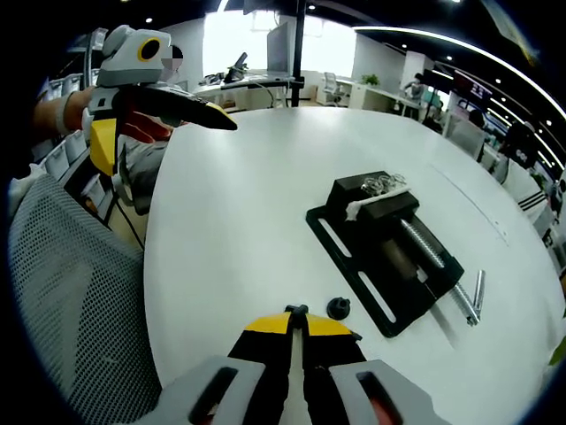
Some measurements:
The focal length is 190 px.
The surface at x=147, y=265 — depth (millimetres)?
147
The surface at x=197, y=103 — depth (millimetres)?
155
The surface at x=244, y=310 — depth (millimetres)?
133
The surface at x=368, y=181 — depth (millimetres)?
173
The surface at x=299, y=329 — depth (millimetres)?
125
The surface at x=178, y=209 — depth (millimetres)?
202
